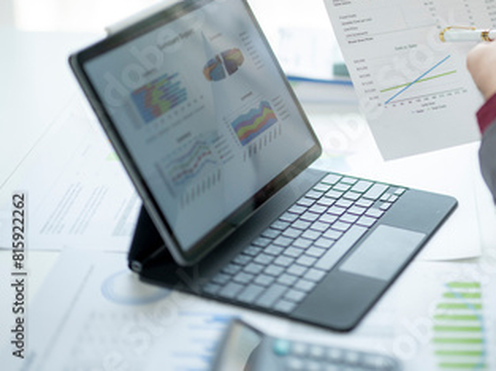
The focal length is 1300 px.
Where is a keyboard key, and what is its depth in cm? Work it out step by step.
Pixel: (341, 248)
Endpoints: (317, 267), (362, 227)
Apparent size = √((362 - 317)² + (267 - 227)²) = 60 px
Actual size ≈ 5.9 cm
Depth = focal length · actual size / apparent size = 1300 · 5.9 / 60 = 127.8 cm
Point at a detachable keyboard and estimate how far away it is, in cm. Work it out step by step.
Pixel: (303, 244)
Endpoints: (224, 300), (387, 184)
Apparent size = √((387 - 224)² + (300 - 184)²) = 200 px
Actual size ≈ 19.8 cm
Depth = focal length · actual size / apparent size = 1300 · 19.8 / 200 = 128.7 cm
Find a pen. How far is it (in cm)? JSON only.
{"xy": [490, 34], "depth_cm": 140.9}
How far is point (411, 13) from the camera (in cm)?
141.9
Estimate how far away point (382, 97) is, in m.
1.408
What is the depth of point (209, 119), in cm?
128.7
